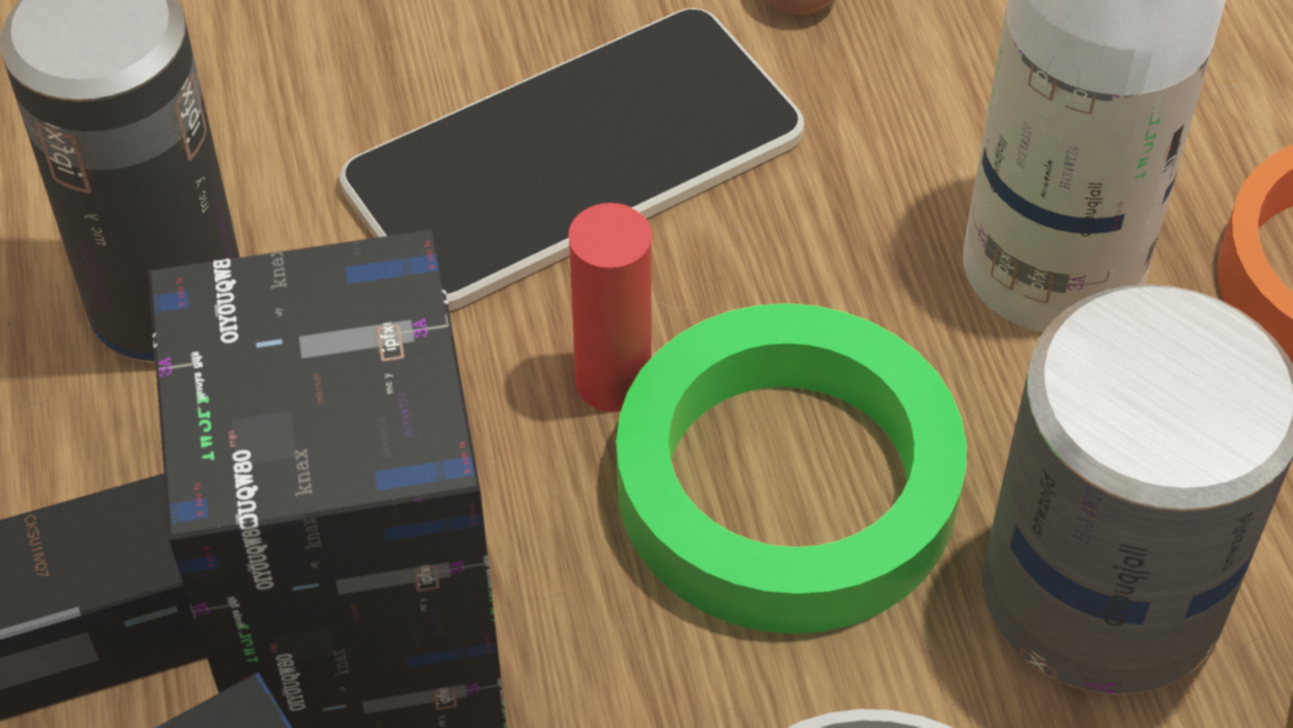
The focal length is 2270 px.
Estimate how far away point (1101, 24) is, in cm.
64.3
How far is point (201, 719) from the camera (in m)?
0.46
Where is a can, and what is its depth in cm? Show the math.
Pixel: (119, 150)
Edges: (46, 190), (215, 151)
Span in pixels = sqrt((215 - 46)^2 + (190 - 151)^2) = 173 px
Actual span: about 5.2 cm
Distance from the camera = focal length * actual span / span in pixels = 2270 * 5.2 / 173 = 68.2 cm
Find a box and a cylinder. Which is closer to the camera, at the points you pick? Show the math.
Box: at (328, 483), depth: about 47.4 cm
Cylinder: at (610, 301), depth: about 68.8 cm
Compare the depths: 47.4 < 68.8
Answer: box
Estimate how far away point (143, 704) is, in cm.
67.3
